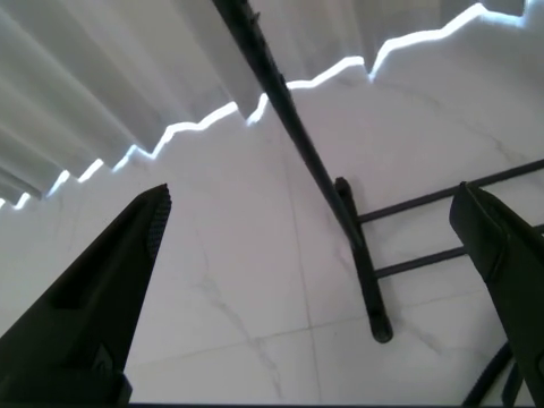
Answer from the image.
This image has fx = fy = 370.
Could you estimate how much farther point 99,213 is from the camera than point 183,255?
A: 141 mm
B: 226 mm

B: 226 mm

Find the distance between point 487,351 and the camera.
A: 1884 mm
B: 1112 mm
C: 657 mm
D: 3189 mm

C: 657 mm

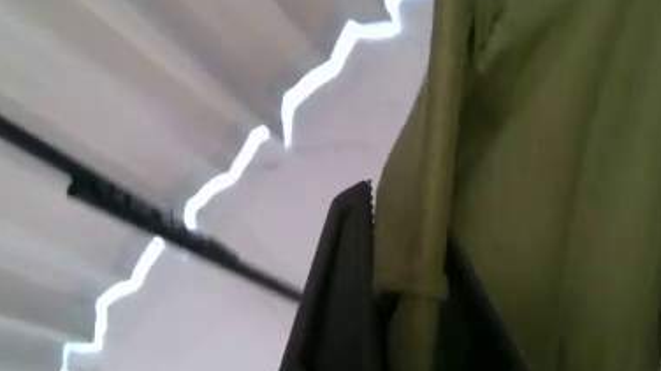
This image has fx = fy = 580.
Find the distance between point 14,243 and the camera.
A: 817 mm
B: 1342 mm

B: 1342 mm

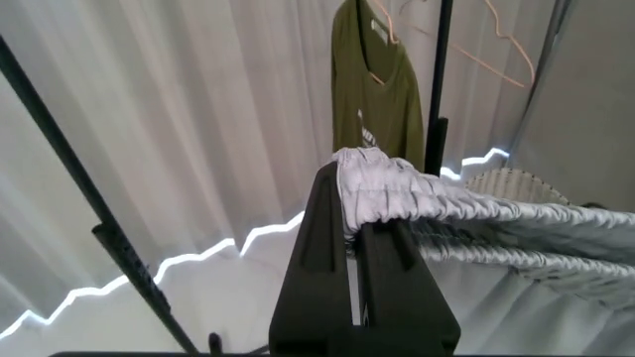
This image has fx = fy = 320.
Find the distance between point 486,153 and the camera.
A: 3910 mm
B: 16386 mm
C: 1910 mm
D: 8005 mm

C: 1910 mm

